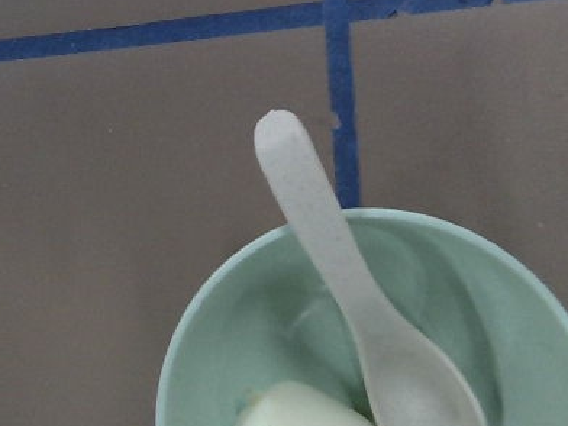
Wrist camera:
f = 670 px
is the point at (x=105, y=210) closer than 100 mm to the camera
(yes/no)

no

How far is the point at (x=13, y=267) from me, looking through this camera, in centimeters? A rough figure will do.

29 cm

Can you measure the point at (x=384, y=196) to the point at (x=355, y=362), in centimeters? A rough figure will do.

6 cm

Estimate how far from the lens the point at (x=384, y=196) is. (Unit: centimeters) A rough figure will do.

26 cm

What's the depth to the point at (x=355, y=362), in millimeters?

258 mm

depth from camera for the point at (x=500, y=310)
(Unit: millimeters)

232 mm

